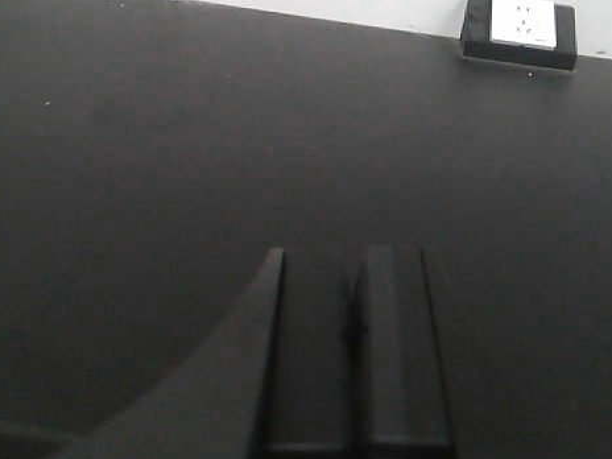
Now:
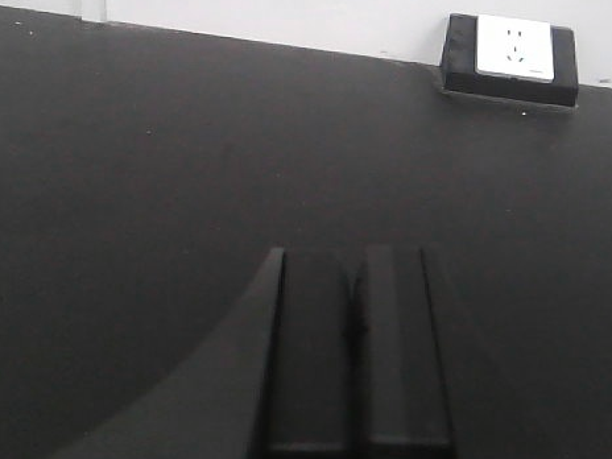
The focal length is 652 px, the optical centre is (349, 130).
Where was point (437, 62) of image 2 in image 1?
[457, 35]
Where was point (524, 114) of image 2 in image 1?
[530, 74]
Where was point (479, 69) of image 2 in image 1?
[493, 38]
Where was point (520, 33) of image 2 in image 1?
[528, 9]
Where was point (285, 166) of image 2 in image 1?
[337, 103]
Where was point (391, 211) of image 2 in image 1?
[420, 134]
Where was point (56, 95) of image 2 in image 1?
[154, 50]
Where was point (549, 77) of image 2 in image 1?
[552, 45]
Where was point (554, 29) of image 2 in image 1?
[557, 6]
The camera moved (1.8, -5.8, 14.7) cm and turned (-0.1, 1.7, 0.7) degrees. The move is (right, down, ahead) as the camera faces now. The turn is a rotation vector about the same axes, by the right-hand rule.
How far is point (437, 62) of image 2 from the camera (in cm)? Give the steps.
Same point in image 1: (457, 35)
Lens distortion: small
Corrected for the turn = (457, 35) rotated by (0.1, -1.7, -0.7) degrees = (436, 33)
Disparity in y = 33 − 62 = -29 px
Pixels from centre = 33 − 130 = -97 px
Depth = (focal length × move down − pixels from centre × move ahead) / disparity = (652 × (-5.8) − (-97) × 14.7) / (-29) = (-3781.6 − (-1425.9)) / (-29) = -2355.7 / (-29) = 81.2 cm
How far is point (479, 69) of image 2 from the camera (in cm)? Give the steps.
Same point in image 1: (493, 38)
Lens distortion: small
Corrected for the turn = (493, 38) rotated by (0.1, -1.7, -0.7) degrees = (472, 36)
Disparity in y = 36 − 69 = -33 px
Pixels from centre = 36 − 130 = -94 px
Depth = (focal length × move down − pixels from centre × move ahead) / disparity = (652 × (-5.8) − (-94) × 14.7) / (-33) = (-3781.6 − (-1381.8)) / (-33) = -2399.8 / (-33) = 72.7 cm
